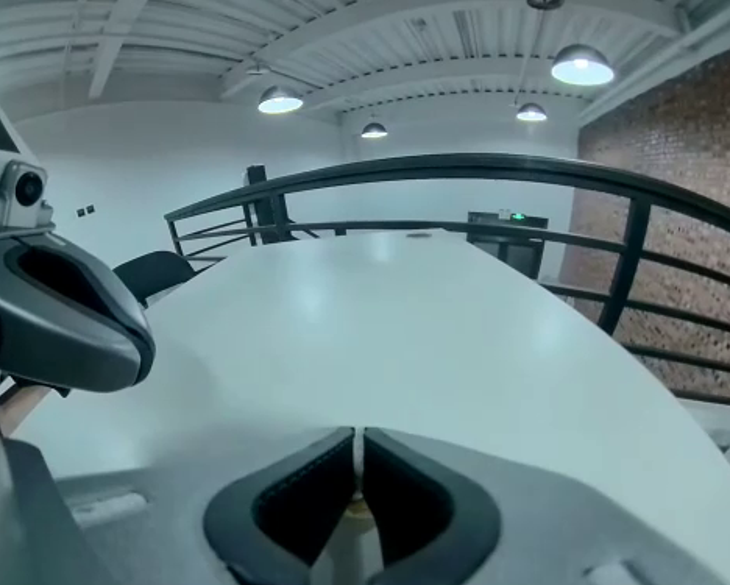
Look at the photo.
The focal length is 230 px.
1. Say the depth of point (201, 198). [cm] Answer in a sentence.
In this image, the depth of point (201, 198) is roughly 292.9 centimeters.
2. Depth ordering question: point (269, 170) in front of point (362, 256) relative to the camera? Reply YES or NO.
NO
3. From this vantage point, how far off is point (428, 378), in cm? Answer in a sentence.
Seen from the camera, point (428, 378) lies at a depth of 15.8 centimeters.
